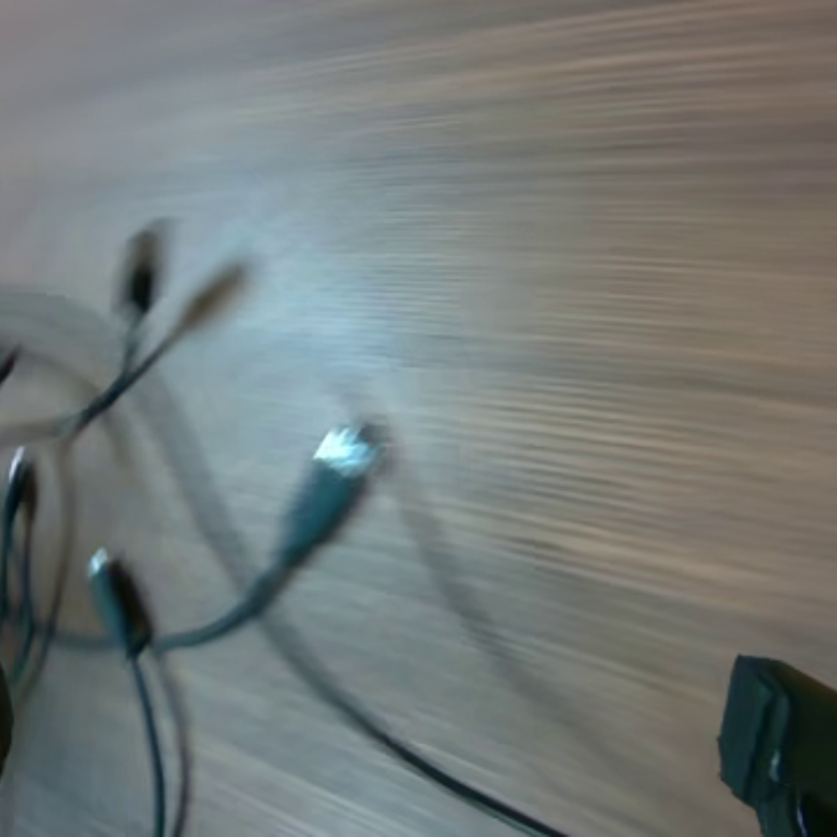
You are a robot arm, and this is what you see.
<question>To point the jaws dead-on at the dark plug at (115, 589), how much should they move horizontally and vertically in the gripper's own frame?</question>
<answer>Left 9.9 cm; down 10.3 cm.</answer>
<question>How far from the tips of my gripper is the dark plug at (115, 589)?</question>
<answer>About 21.1 cm.</answer>
